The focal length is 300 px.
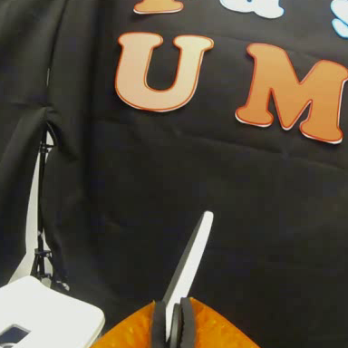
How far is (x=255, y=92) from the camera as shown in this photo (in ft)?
3.285

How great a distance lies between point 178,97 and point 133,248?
0.712 metres

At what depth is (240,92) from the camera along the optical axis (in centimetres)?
101.4

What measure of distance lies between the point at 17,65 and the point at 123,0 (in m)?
0.584

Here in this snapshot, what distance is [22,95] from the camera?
3.227ft

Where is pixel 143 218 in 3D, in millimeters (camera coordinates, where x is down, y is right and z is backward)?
(198, -120, -1156)

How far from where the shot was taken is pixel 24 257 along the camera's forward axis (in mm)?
1153

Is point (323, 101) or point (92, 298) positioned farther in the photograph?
point (92, 298)

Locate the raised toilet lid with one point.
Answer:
[192, 257]

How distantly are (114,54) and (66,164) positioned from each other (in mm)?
574

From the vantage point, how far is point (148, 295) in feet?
3.956

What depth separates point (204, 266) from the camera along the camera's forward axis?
3.627ft

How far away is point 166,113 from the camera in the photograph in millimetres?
1078

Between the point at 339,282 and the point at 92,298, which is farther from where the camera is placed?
the point at 92,298

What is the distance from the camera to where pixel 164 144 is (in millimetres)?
1089

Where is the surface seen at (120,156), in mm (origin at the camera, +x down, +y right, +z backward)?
(-80, -207, -1148)

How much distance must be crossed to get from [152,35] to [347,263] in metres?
1.304

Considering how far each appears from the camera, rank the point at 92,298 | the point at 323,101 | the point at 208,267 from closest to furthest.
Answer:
the point at 323,101
the point at 208,267
the point at 92,298
